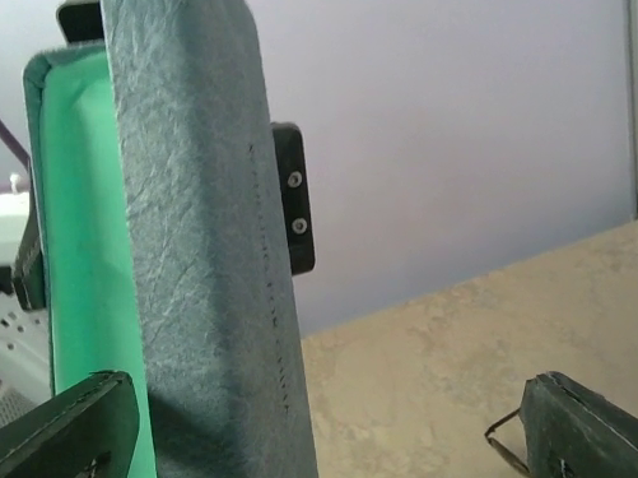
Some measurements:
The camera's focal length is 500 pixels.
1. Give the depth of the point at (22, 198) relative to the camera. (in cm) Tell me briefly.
Roughly 36.7 centimeters.
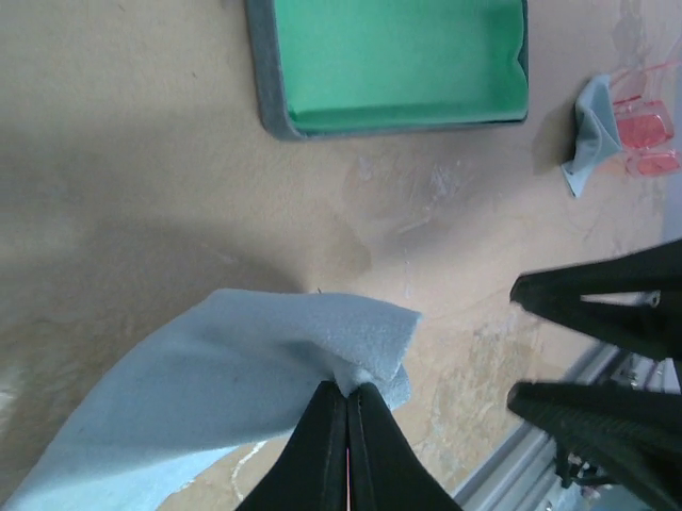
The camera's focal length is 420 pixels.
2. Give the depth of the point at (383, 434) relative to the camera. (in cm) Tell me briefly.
Roughly 6.7 centimeters.
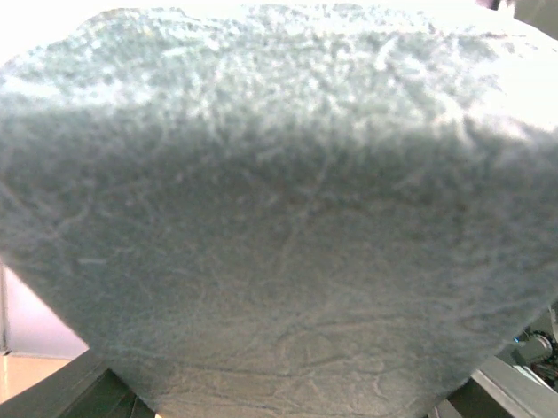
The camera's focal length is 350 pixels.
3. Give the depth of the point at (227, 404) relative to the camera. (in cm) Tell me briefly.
Roughly 6.8 centimeters.
